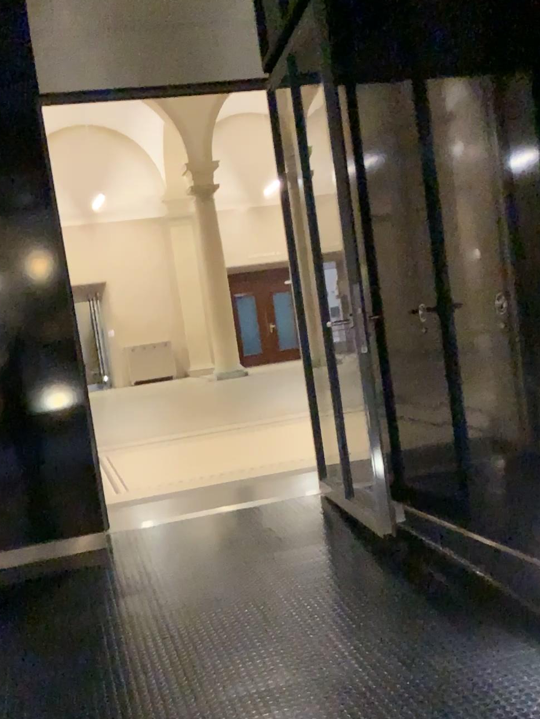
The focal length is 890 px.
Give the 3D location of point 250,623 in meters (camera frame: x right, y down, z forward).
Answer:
(-0.08, 1.06, 3.52)

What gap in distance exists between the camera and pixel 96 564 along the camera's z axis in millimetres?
4368

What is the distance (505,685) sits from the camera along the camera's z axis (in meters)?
2.80

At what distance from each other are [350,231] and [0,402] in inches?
83.3

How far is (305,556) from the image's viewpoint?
14.2 feet

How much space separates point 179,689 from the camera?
119 inches

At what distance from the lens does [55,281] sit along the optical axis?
479 centimetres

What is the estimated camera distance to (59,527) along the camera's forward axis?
4.78 metres

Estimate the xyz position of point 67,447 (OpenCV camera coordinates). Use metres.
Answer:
(-1.12, 0.49, 4.88)

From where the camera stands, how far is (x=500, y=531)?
11.9 feet

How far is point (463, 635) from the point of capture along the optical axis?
3.23 metres

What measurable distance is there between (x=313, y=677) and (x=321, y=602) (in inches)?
27.0

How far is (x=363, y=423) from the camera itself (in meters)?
4.59

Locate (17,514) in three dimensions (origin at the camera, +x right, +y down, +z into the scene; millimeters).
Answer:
(-1390, 856, 4849)
